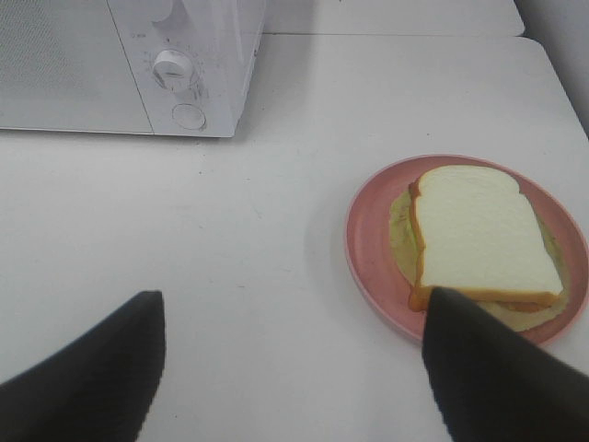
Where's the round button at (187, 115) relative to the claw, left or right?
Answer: Left!
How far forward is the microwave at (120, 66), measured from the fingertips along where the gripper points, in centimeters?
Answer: It's 38 cm.
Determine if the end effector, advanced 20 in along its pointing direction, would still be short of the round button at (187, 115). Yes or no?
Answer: no
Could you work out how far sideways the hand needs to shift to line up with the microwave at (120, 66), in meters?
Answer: Approximately 0.17 m left.
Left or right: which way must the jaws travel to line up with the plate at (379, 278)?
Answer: Should be right.
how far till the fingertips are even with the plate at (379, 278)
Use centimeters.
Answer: 26 cm or so.
